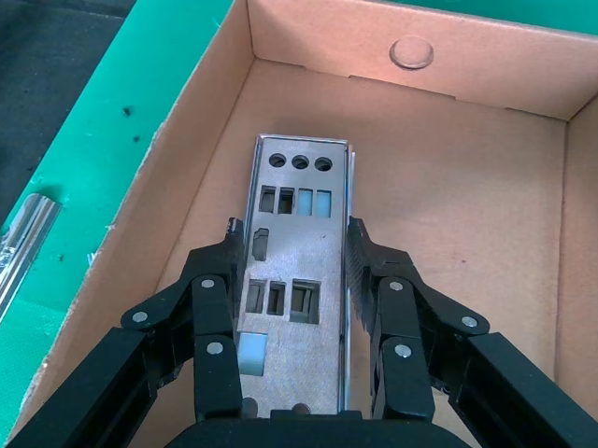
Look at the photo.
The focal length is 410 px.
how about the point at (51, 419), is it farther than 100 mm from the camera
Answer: no
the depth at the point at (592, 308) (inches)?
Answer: Somewhere near 6.5 in.
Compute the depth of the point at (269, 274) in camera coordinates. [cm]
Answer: Approximately 16.5 cm.
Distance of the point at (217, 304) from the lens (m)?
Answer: I'd estimate 0.110 m.
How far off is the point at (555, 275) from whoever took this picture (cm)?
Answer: The depth is 18.9 cm.
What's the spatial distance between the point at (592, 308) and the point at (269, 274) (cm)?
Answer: approx 12.8 cm
